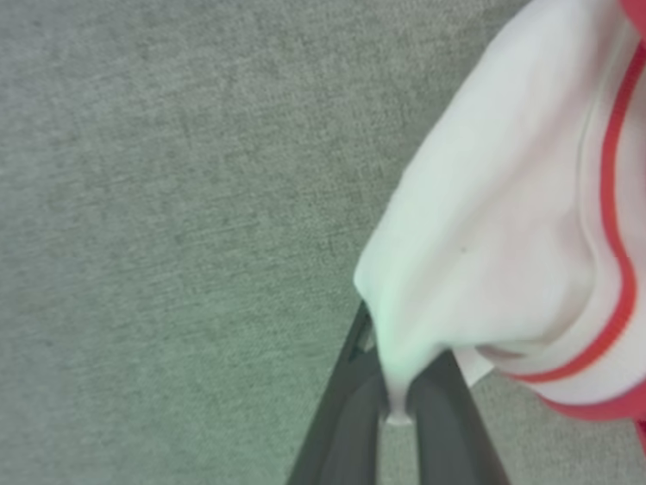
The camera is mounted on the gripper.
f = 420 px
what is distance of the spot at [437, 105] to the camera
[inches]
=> 4 in
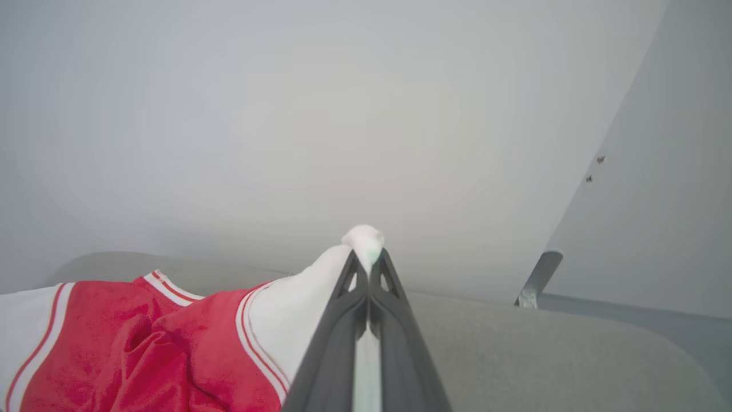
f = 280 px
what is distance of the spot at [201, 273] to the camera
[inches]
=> 18 in
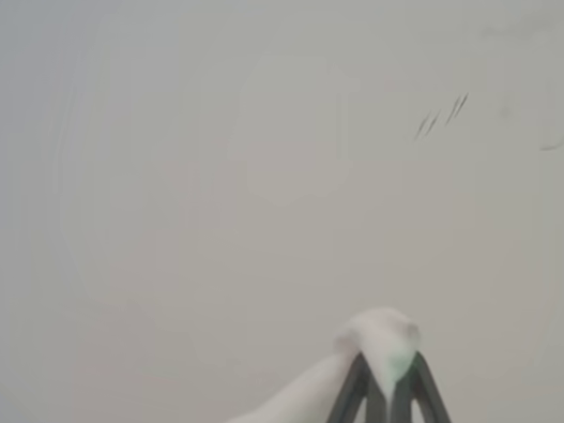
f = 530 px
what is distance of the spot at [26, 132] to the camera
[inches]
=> 17 in
